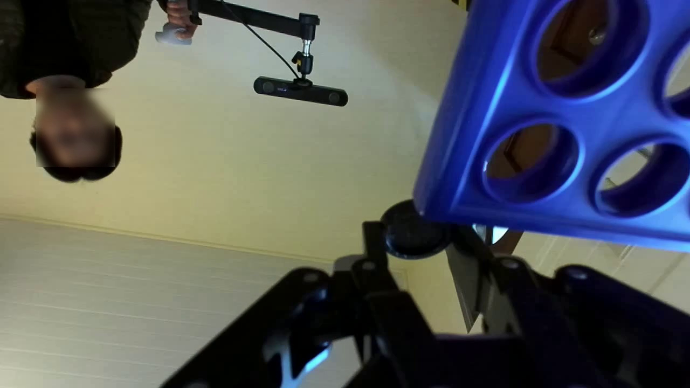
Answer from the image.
Prompt: Please report the distance between the lens and the spot at (252, 205). Tell me briefly.
Response: Approximately 2.17 metres.

Prompt: What is the depth value of the dark round disc at (409, 233)? Tell me briefly.
Response: Roughly 0.16 metres.

Prompt: Okay, the spot at (76, 372) versus the spot at (411, 280): which one's closer to the camera? Tell me briefly.
Response: The nearer one is the spot at (76, 372).

Prompt: Tell me the distance from the viewpoint to the spot at (236, 279). Tell me briefly.
Response: 2.17 metres.

Prompt: Next, the distance between the spot at (127, 132) and the dark round disc at (409, 233). Tell me briefly.
Response: That's roughly 2.11 metres.

